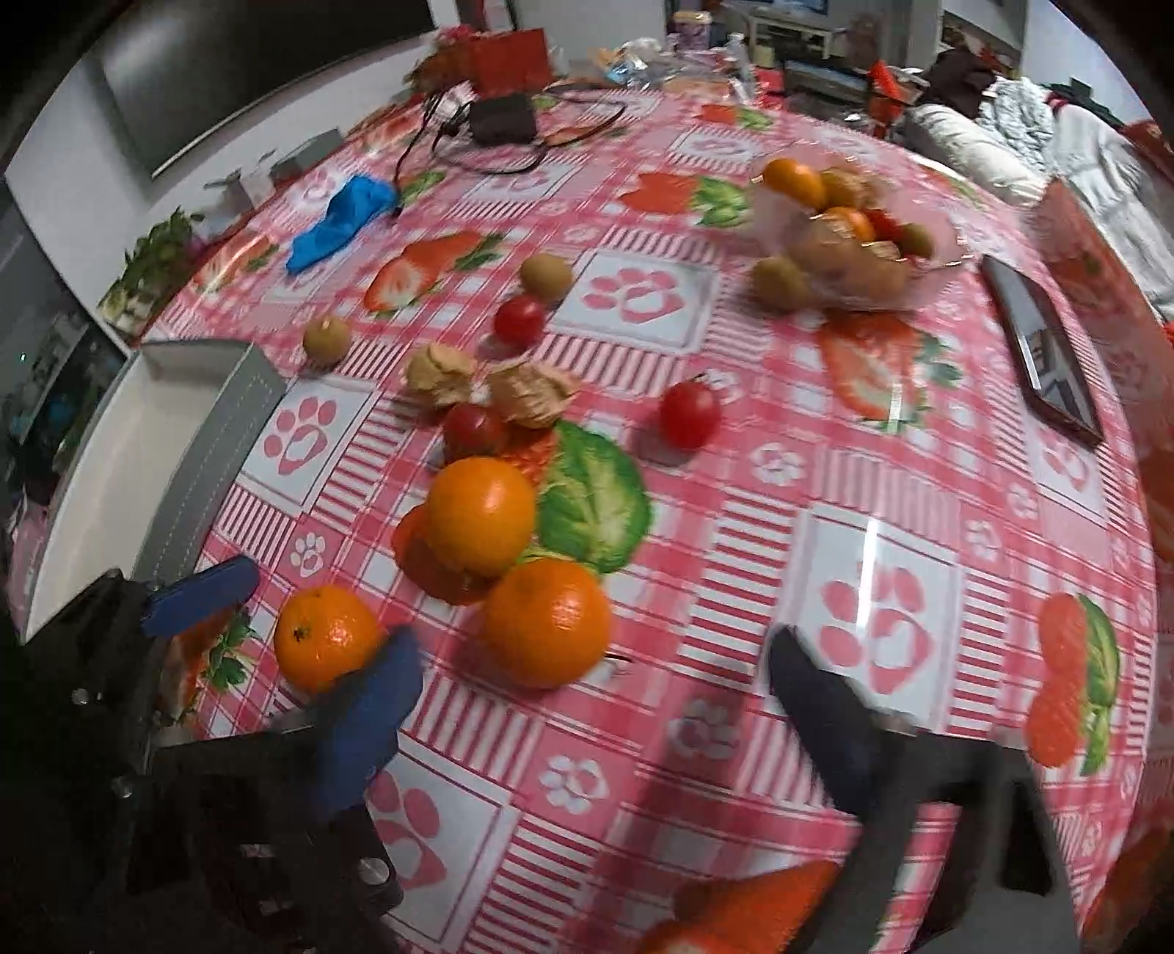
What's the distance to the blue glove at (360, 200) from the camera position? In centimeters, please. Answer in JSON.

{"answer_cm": 26.0}

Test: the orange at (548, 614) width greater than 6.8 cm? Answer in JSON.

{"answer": false}

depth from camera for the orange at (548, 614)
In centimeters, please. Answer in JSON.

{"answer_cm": 10.7}

